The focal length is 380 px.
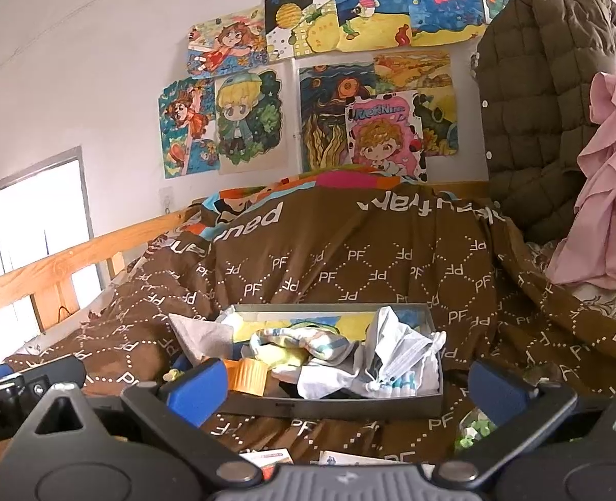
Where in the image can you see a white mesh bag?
(394,357)

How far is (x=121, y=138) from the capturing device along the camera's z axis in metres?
1.450

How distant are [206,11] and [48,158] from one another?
3.569ft

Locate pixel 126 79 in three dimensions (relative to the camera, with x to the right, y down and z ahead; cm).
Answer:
(-80.4, -74.0, 138.6)

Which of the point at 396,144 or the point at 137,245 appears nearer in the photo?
the point at 137,245

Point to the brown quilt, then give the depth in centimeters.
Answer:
(343, 268), 74.9 centimeters

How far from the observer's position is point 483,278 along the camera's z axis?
0.606 metres

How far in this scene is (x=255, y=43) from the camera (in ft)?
4.060

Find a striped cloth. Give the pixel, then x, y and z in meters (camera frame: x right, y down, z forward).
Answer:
(302, 342), at (-0.008, 0.119, 0.481)

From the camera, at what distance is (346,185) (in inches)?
36.52

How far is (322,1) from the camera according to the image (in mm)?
1152

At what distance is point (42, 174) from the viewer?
1.617m

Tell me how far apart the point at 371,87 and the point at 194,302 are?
918 millimetres

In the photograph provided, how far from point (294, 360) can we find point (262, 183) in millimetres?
968

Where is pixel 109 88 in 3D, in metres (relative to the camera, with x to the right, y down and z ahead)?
(-0.901, -0.726, 1.412)

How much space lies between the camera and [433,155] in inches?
47.22

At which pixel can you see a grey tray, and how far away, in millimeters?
[333,409], 412 millimeters

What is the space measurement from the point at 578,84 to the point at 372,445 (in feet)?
2.535

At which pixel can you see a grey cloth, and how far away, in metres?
(201,334), 0.561 metres

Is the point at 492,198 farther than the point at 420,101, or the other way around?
the point at 420,101

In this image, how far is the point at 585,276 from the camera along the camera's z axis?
0.472 metres

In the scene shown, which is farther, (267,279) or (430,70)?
(430,70)
